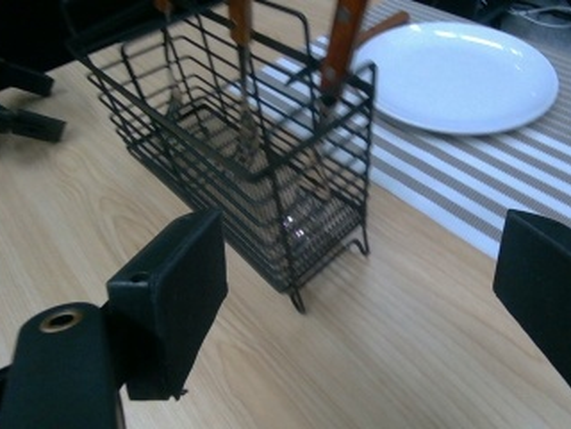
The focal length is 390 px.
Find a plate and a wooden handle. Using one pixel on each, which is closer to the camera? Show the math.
Plate: pixel (468, 83), depth ≈ 40.2 cm
Wooden handle: pixel (243, 22), depth ≈ 21.0 cm
Depths: 21.0 < 40.2
Closer: wooden handle
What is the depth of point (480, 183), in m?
0.320
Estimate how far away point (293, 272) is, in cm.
23.3
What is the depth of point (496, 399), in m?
0.218
